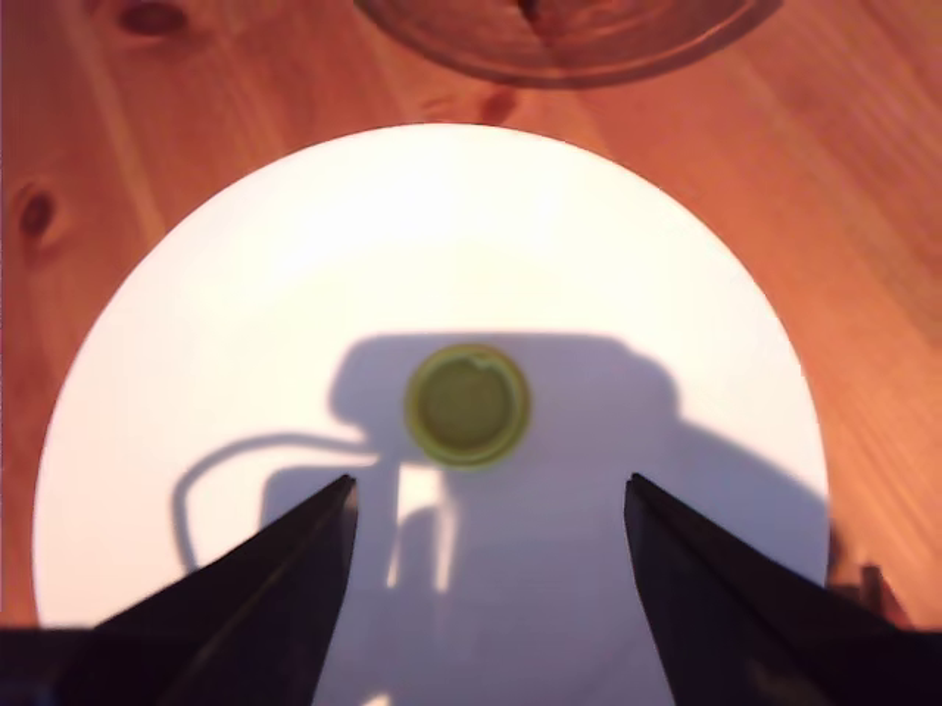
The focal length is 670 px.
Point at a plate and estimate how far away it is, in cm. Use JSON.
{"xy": [222, 294], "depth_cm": 19.6}
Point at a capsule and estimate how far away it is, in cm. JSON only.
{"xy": [467, 405], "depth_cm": 18.0}
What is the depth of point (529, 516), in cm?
17.9
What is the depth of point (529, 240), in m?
0.199
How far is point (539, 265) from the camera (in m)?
0.198
